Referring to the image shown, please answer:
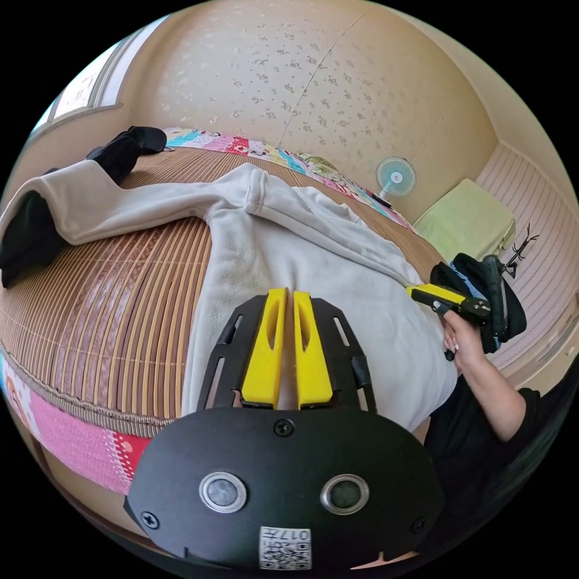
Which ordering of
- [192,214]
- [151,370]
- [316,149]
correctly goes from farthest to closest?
[316,149] > [192,214] > [151,370]

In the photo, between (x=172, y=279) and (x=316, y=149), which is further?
(x=316, y=149)

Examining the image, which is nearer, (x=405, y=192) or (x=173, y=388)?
(x=173, y=388)

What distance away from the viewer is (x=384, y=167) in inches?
56.09

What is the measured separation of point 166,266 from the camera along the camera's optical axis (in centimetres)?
18.1

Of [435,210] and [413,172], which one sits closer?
[413,172]

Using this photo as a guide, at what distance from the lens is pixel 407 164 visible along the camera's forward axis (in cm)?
127.1

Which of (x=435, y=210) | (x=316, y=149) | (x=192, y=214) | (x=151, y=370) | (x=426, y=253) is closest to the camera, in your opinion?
(x=151, y=370)

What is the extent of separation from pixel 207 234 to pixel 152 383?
222 millimetres

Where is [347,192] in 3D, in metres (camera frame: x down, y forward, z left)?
(-0.821, 1.168, -0.443)

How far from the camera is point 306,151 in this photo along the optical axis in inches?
57.44

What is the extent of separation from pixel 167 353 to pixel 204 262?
126 millimetres

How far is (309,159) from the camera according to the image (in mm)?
1325

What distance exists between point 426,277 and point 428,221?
258.4 cm

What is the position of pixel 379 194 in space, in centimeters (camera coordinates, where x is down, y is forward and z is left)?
(-127.3, 176.3, -109.9)

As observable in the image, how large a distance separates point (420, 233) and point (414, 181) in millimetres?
1290

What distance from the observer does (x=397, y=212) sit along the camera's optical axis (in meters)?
1.786

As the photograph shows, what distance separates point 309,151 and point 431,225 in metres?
2.272

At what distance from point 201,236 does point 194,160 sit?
21.65 inches

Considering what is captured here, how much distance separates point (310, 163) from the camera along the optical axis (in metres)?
1.283

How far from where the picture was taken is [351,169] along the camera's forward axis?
1653 millimetres

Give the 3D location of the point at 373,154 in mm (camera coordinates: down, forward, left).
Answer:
(-1691, 1487, -983)

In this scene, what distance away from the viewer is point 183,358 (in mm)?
130
